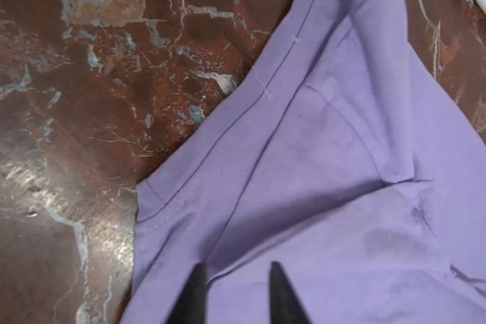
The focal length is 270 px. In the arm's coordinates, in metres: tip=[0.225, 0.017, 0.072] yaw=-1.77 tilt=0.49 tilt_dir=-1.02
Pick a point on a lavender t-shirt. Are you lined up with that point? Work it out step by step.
Lavender t-shirt: at (337, 174)
Spot straight below the gripper: (195, 209)
Gap right in the picture: about 0.094 m
Gap up in the picture: about 0.009 m
Picture right, in the arm's axes = (cos(yaw), sin(yaw)) = (cos(-1.77), sin(-1.77)) = (-0.198, -0.980)
Picture up, in the arm's axes = (-sin(yaw), cos(yaw)) = (0.980, -0.198)
Move = gap right * picture right + gap up * picture up = 0.094 * (-0.198, -0.980) + 0.009 * (0.980, -0.198) = (-0.010, -0.094) m
New position = tip + move = (0.225, 0.017) + (-0.010, -0.094) = (0.215, -0.077) m
Length of the move = sqrt((-0.010)^2 + (-0.094)^2) = 0.095 m
Lined up (within 0.02 m)? 0.095 >= 0.02, so no
